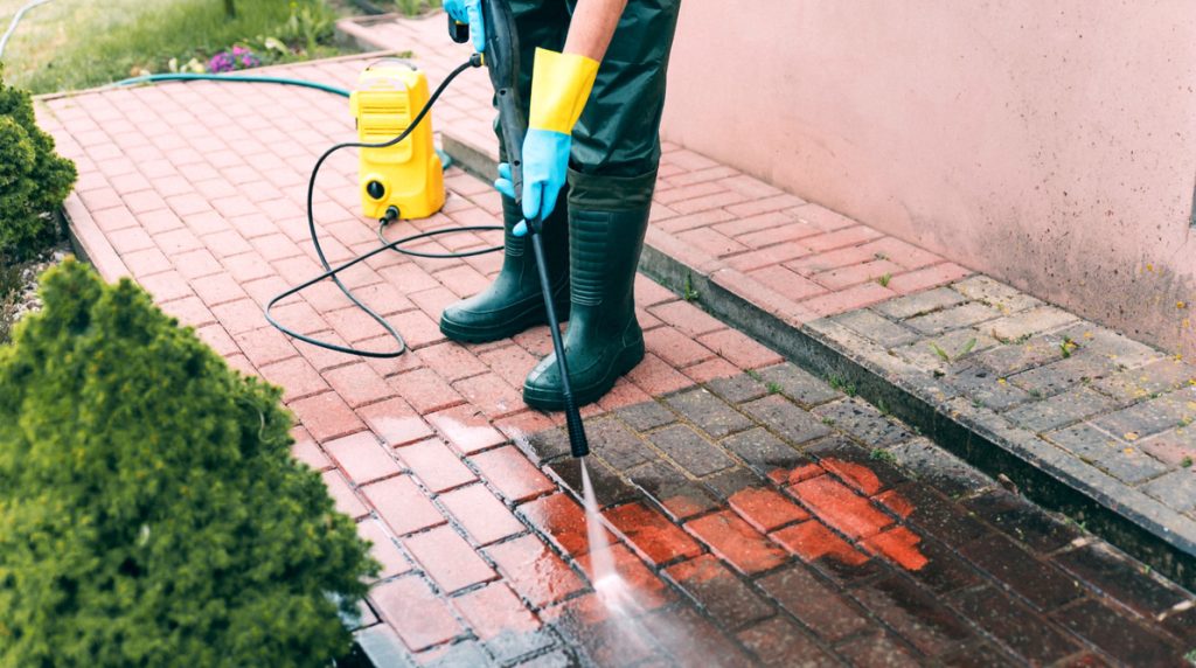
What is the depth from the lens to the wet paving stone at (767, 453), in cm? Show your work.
Edges: (723, 441), (802, 456)
Actual size parallel to the image plane ~ 22.0 cm
Size in pixels = sqrt((802 - 723)**2 + (456 - 441)**2) = 80 px
Focal length ~ 1200 px
Distance = focal length * actual size / size in pixels = 1200 * 22.0 / 80 = 330.0 cm
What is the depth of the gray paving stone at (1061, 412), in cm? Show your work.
Edges: (1017, 426), (1109, 396)
Actual size parallel to the image plane ~ 26.1 cm
Size in pixels = sqrt((1109 - 1017)**2 + (426 - 396)**2) = 97 px
Distance = focal length * actual size / size in pixels = 1200 * 26.1 / 97 = 322.9 cm
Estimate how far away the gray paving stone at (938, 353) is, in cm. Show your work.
Edges: (902, 360), (999, 343)
Actual size parallel to the image plane ~ 29.7 cm
Size in pixels = sqrt((999 - 902)**2 + (360 - 343)**2) = 98 px
Distance = focal length * actual size / size in pixels = 1200 * 29.7 / 98 = 363.7 cm
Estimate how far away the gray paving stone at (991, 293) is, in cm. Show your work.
Edges: (951, 285), (1043, 304)
Actual size parallel to the image plane ~ 31.1 cm
Size in pixels = sqrt((1043 - 951)**2 + (304 - 285)**2) = 94 px
Distance = focal length * actual size / size in pixels = 1200 * 31.1 / 94 = 397.0 cm
